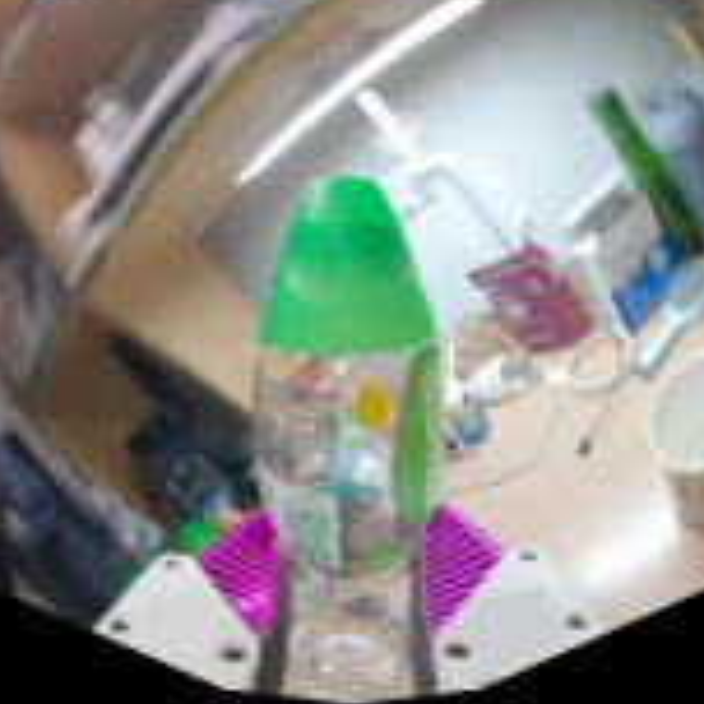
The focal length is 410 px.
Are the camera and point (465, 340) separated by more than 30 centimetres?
yep
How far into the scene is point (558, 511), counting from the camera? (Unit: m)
0.314 metres
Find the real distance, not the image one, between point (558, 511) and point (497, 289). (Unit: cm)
28.1 centimetres
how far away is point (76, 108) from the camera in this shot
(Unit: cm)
47.3 centimetres
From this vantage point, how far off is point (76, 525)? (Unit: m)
0.500 metres
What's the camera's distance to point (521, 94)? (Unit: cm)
51.1 centimetres
